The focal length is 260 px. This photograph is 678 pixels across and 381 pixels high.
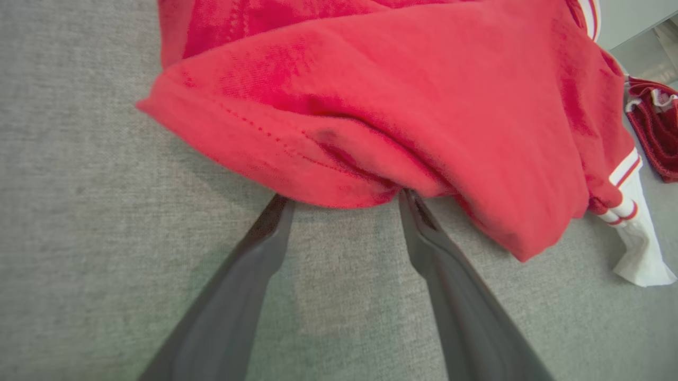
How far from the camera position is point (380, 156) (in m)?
0.085

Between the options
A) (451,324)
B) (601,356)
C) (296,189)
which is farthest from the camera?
(601,356)

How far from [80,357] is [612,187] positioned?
10.76 inches

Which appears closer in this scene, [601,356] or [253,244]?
[253,244]

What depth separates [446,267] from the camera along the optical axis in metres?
0.070

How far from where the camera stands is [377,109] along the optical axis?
84 mm

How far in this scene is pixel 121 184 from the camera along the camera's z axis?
0.086 m

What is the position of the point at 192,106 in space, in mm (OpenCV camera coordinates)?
(-40, -21, 70)

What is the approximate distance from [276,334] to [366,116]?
0.267 feet

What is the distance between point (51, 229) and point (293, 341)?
86 millimetres

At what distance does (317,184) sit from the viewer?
0.276 ft

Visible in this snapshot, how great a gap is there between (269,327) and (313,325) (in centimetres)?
1.6

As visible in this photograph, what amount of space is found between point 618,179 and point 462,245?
148 millimetres

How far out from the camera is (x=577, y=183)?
0.145 meters

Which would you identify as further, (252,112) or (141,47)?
(141,47)

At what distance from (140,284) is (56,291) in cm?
2.2

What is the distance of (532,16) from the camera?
0.685 ft

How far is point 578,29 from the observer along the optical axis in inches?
8.76

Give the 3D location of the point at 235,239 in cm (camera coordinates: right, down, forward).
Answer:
(-3.8, 2.1, 9.4)

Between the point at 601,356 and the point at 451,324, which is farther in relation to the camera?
the point at 601,356

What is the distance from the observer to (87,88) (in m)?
0.091

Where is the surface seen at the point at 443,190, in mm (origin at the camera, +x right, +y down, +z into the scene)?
(41, 4, 102)

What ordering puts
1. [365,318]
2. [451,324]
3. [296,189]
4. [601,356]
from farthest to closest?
1. [601,356]
2. [365,318]
3. [296,189]
4. [451,324]
